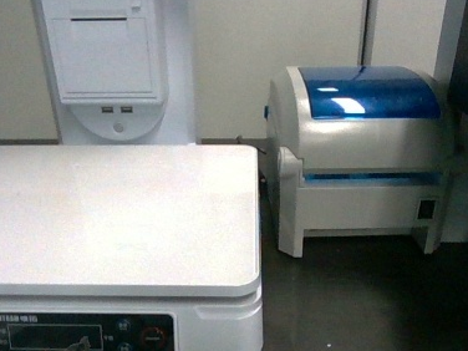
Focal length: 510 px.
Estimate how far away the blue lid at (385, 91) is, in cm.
49.8
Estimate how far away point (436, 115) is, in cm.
48.1
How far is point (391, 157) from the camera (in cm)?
48.7
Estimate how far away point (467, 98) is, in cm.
46.8
